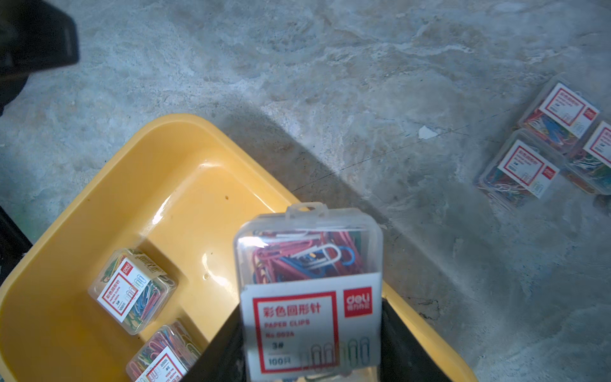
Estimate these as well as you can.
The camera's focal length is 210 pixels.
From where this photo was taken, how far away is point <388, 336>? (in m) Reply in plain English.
0.077 meters or so.
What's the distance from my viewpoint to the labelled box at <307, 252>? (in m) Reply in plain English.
0.071 meters.
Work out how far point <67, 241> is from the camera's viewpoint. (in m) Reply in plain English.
About 0.187 meters.
